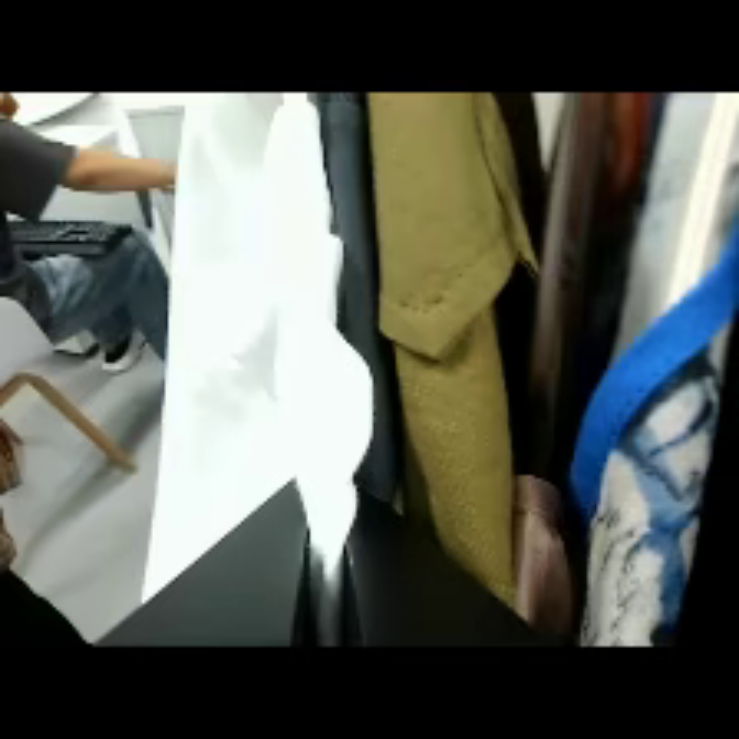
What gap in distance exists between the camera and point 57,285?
2.032 m

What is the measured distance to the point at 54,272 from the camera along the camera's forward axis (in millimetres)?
2017
